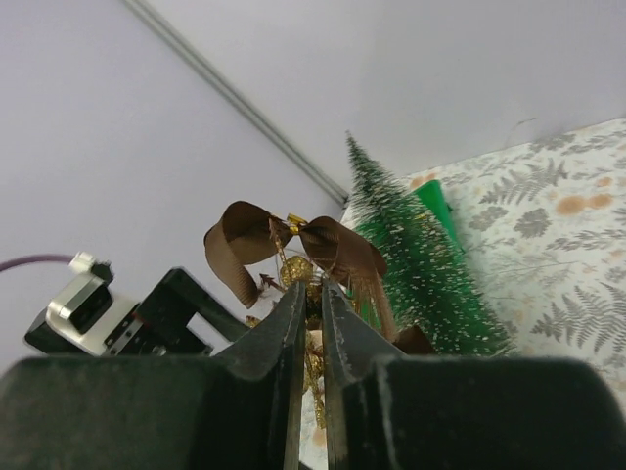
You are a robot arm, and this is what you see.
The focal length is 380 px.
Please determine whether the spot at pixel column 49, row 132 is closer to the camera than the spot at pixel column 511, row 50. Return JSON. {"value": false}
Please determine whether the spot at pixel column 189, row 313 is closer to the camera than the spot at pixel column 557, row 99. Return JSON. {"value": true}
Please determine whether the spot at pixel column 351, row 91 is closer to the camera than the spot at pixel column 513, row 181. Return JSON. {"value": false}
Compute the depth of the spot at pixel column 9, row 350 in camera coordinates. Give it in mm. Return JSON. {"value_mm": 709}
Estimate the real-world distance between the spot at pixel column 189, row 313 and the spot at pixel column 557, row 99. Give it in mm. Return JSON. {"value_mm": 691}
